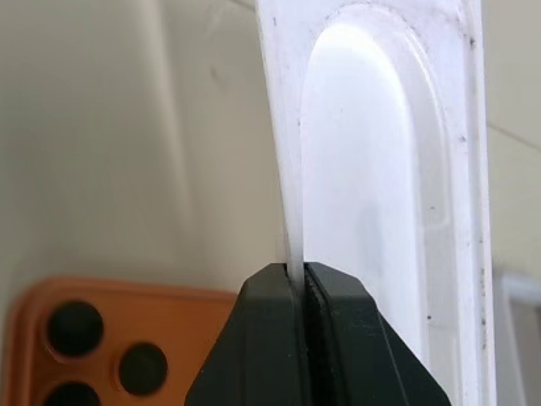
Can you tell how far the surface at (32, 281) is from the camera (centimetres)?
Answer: Its depth is about 14.5cm.
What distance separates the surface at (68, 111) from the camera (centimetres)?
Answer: Its depth is about 16.8cm.
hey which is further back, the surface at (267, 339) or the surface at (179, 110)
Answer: I think the surface at (179, 110).
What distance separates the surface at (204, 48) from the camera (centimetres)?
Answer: Close to 21.4cm.
